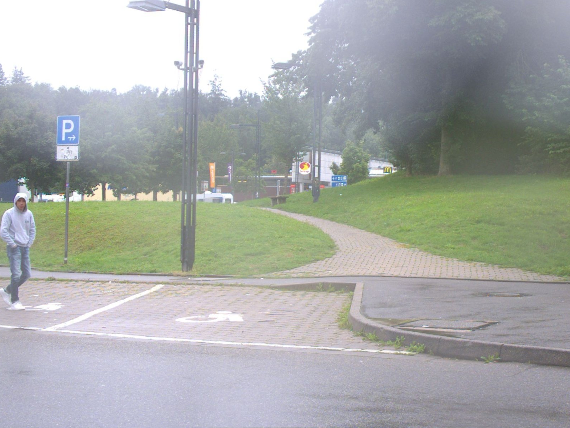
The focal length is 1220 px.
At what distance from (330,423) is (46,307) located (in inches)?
384

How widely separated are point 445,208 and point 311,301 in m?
15.7

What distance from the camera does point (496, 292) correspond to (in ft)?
57.1

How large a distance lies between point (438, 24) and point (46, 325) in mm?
32453

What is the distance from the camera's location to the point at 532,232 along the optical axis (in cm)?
2788

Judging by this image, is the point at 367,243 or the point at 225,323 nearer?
the point at 225,323

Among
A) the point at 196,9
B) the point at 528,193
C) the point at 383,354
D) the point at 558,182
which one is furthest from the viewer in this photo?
the point at 558,182

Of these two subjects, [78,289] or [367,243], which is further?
[367,243]

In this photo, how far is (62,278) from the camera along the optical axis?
22.3 m

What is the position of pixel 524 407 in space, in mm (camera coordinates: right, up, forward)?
(1740, -1400, 8877)

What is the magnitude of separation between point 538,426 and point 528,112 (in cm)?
3572

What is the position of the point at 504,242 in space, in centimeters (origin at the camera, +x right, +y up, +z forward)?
(478, -62, 2659)

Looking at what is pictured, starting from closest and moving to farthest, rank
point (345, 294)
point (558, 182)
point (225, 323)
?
point (225, 323), point (345, 294), point (558, 182)

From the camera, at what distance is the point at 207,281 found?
21004mm

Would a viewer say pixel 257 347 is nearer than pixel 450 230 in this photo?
Yes

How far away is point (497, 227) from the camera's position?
28457mm

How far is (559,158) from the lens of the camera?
41425 millimetres

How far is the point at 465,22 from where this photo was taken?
40889 millimetres

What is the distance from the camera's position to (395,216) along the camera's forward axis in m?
34.6

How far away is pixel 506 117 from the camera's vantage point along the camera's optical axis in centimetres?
4931

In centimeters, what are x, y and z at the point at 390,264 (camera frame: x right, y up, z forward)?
(197, -93, 2276)

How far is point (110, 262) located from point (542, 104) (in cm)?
2175

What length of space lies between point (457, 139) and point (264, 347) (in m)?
34.2
